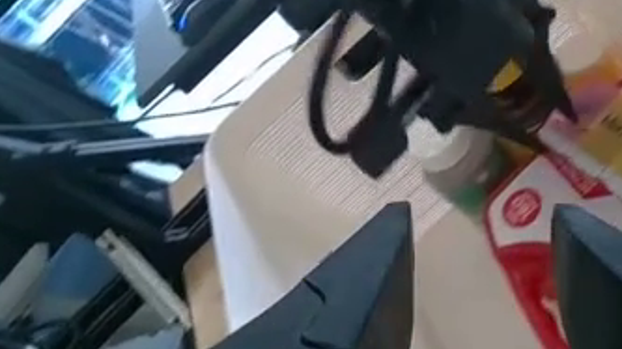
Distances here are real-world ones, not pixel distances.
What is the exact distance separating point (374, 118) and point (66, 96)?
1.411 meters

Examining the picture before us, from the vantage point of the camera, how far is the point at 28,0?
366.7 centimetres

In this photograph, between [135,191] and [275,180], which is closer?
[275,180]

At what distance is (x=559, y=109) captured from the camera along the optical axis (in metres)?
0.390

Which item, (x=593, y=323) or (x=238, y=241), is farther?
(x=238, y=241)

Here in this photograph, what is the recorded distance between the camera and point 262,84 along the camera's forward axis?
452mm

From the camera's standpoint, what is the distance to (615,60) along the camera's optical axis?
1.380 ft

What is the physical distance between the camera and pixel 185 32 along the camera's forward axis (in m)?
1.090

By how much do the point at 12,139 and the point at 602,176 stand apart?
0.621 meters

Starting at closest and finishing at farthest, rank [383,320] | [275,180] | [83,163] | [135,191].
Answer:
[383,320], [275,180], [83,163], [135,191]

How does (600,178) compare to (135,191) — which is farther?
(135,191)

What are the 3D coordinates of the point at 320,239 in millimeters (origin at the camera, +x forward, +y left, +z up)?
(463, -9, -48)

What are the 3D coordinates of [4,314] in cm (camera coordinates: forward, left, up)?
(151.0, 65.4, -30.0)

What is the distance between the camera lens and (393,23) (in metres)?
0.273

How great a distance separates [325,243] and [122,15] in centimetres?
362.5

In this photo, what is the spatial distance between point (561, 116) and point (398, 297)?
36.7 cm

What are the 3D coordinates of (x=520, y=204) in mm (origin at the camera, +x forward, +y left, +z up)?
(398, -142, -21)

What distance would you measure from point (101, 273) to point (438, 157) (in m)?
0.617

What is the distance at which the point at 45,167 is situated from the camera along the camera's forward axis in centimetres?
73.4

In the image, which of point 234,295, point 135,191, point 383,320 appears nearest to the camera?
point 383,320

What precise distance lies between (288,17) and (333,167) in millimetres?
270

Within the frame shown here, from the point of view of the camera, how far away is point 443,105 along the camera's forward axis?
0.315 meters

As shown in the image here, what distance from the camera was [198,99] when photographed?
107.0 centimetres
